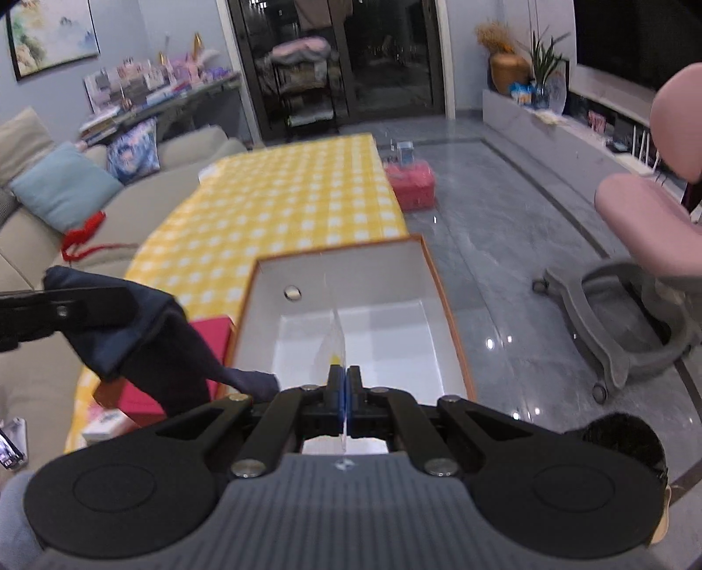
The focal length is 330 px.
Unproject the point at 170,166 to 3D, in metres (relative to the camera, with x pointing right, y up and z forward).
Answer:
(-0.831, 0.603, 1.289)

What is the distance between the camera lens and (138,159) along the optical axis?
121.9cm

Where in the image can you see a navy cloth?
(145, 338)

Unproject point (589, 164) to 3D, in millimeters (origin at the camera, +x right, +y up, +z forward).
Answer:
(1191, 649, 1203)

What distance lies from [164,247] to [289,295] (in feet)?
1.546

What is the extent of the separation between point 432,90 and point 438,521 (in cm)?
311.3

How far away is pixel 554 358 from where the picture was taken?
0.783 meters

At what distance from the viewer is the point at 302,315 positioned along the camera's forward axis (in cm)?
47.3

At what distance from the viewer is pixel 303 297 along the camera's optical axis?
0.449m

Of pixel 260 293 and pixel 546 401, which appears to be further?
pixel 546 401

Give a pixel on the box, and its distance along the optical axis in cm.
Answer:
(434, 283), 34.6 cm

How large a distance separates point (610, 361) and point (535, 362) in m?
0.225

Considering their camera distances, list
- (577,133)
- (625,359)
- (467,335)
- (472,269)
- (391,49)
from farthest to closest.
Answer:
(391,49), (577,133), (472,269), (467,335), (625,359)

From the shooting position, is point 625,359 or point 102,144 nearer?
point 625,359

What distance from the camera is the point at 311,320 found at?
0.468 metres

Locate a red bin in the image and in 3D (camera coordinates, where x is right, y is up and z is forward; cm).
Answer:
[413,184], at (26.8, 46.2, 129.8)

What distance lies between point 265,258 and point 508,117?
228.0cm

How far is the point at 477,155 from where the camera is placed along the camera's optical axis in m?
1.806

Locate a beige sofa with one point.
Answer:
(53, 228)

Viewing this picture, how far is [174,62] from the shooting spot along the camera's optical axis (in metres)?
1.809

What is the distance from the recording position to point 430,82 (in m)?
2.395
